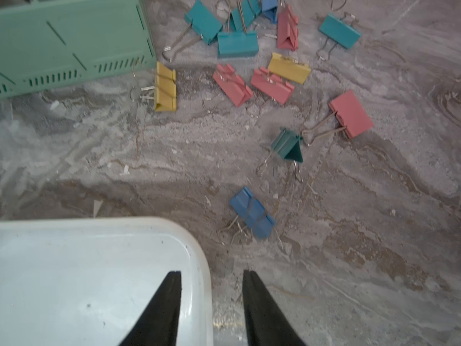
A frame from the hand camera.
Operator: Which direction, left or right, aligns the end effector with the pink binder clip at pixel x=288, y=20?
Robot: right
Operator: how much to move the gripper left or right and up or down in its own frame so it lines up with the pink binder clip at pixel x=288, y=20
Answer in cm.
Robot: right 9.8 cm, up 13.9 cm
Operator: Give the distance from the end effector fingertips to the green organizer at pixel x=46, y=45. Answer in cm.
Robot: roughly 25.5 cm
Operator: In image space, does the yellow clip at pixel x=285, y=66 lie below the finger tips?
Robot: no
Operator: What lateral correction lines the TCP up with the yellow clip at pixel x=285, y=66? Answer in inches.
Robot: right 3.5 in
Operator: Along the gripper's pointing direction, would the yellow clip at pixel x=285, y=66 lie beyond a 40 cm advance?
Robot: no
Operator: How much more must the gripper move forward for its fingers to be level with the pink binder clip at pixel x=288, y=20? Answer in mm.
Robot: roughly 250 mm
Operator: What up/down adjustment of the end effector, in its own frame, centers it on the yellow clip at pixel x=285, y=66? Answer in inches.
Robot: up 3.5 in
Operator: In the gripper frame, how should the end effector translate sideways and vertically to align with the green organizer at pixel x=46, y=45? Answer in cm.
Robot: left 16.8 cm, up 10.6 cm
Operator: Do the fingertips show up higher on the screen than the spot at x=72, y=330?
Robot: yes
